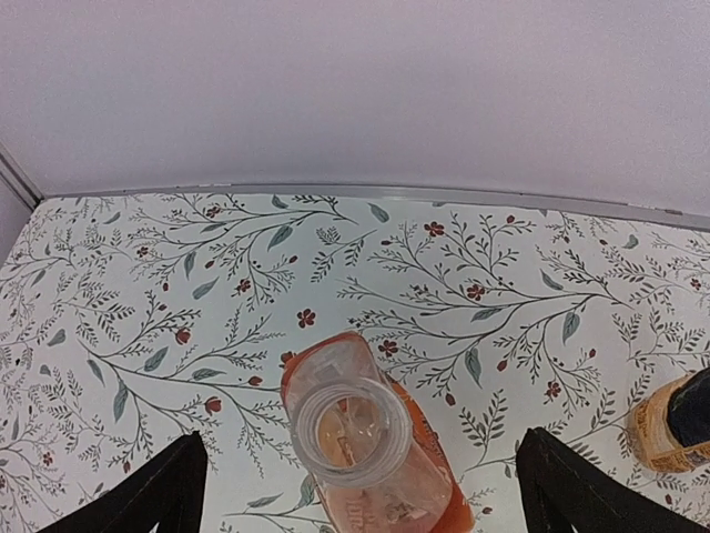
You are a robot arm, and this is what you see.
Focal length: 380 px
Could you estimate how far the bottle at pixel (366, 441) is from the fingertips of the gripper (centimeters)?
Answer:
around 3.3 cm
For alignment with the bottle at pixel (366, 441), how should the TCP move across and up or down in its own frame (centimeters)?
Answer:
0.2 cm to the right, 2.3 cm down
